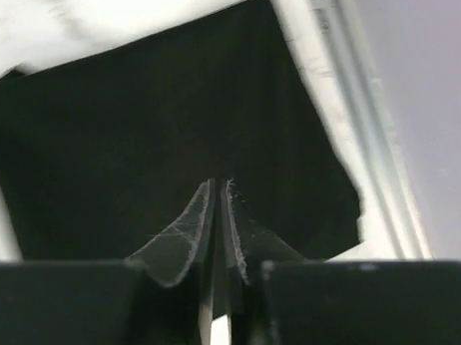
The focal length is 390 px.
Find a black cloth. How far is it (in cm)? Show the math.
Location: (101, 143)
Edges: (9, 214), (319, 118)
Size in the image = sqrt((319 - 9)^2 + (214 - 118)^2) = 325 px
True size: about 23.7 cm
Depth = focal length * true size / size in the image = 390 * 23.7 / 325 = 28.4 cm
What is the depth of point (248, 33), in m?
0.310
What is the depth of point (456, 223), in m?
0.335
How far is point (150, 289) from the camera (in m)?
0.041
